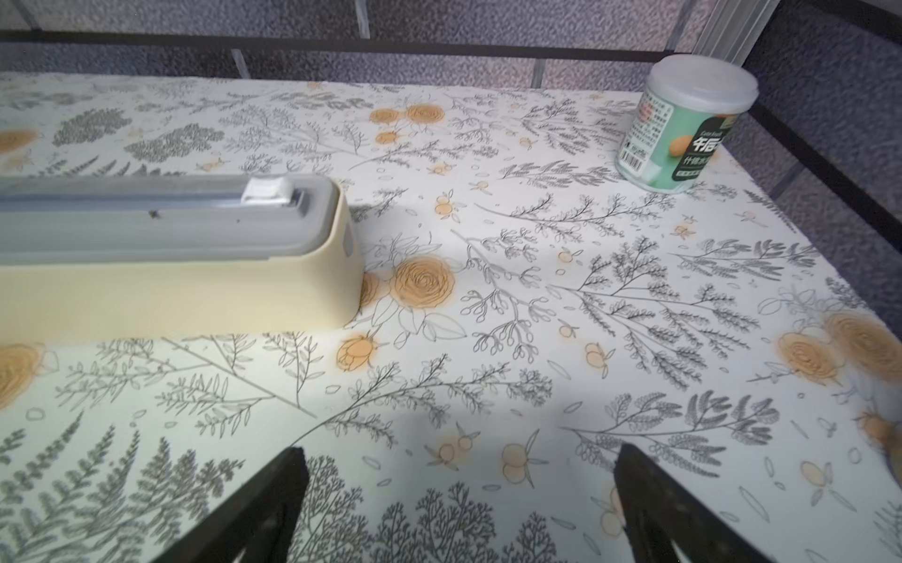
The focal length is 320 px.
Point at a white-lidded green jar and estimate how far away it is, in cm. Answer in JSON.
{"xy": [683, 122], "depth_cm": 22.3}
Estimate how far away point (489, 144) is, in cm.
29.8
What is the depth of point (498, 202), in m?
0.25
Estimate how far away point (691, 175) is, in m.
0.25
